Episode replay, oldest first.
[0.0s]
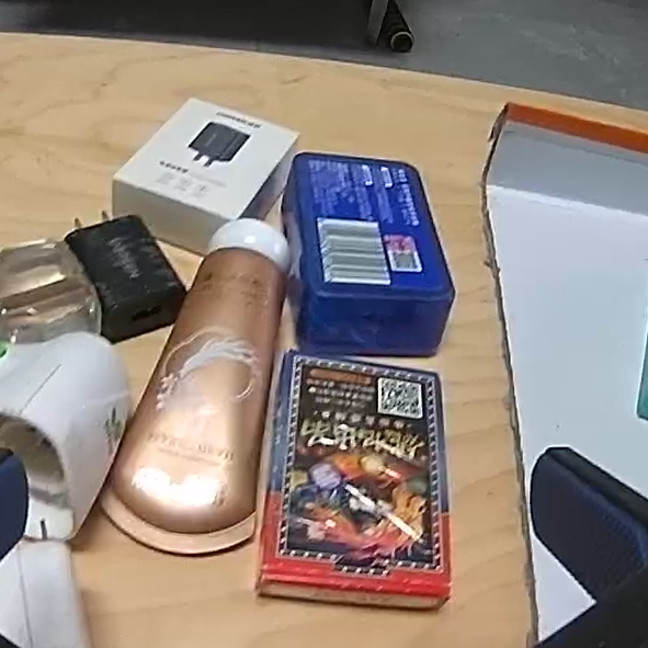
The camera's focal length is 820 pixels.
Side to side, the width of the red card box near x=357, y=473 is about 5.8 cm.
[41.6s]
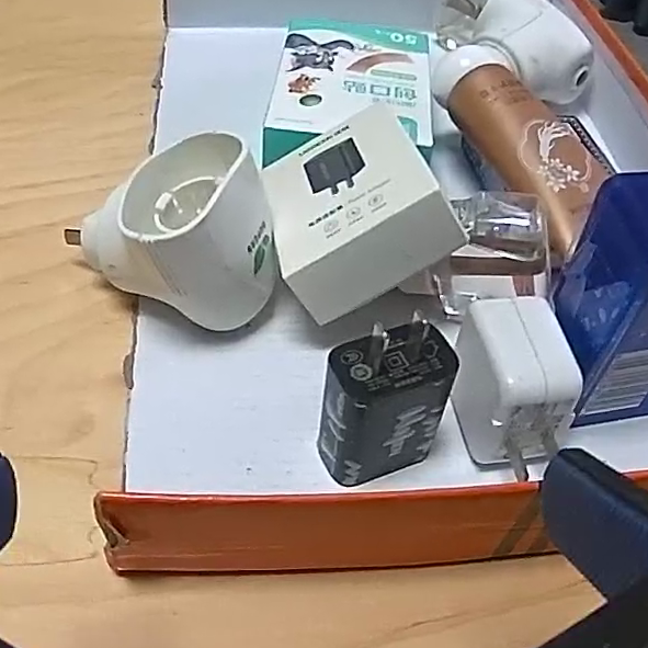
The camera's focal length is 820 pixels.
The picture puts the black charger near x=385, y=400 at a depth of 21.7 cm.
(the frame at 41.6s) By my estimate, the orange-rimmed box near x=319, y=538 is 20.6 cm from the camera.
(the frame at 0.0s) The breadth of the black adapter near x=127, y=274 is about 3.2 cm.
